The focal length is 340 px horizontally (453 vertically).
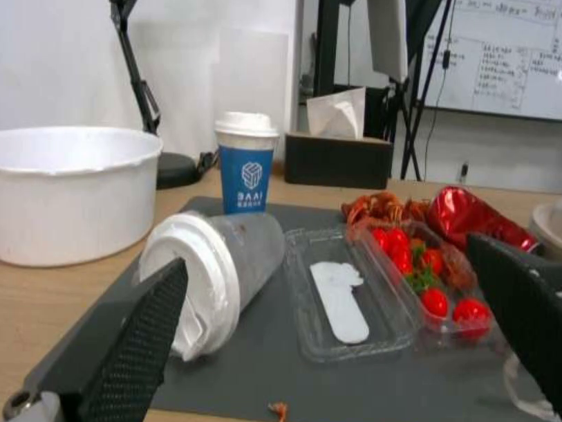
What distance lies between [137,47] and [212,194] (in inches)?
14.35

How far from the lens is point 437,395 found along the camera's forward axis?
0.838ft

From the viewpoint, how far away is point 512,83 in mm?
2306

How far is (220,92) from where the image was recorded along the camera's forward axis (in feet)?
2.51

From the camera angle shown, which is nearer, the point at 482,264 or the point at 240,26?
the point at 482,264

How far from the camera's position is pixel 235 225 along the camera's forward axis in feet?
1.01

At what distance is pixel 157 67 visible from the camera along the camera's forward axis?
0.80 metres

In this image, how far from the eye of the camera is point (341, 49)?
2381 mm

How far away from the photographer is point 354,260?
0.42 meters

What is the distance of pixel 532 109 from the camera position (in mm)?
2344

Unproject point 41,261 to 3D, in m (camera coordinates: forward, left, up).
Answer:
(0.384, 0.268, -0.043)

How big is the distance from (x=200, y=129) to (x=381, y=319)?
2.045ft

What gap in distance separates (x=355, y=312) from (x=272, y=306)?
85 mm

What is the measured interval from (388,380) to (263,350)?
0.11 m

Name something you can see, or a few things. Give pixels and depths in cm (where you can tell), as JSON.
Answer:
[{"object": "clear white-lidded cup", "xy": [213, 272]}, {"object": "white blue-logo paper cup", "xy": [245, 160], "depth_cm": 43.9}]

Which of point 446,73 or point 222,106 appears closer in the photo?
point 222,106

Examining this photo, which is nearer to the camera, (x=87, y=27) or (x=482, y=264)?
(x=482, y=264)

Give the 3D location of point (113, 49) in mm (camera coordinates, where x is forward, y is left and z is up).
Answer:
(802, 388, 280)
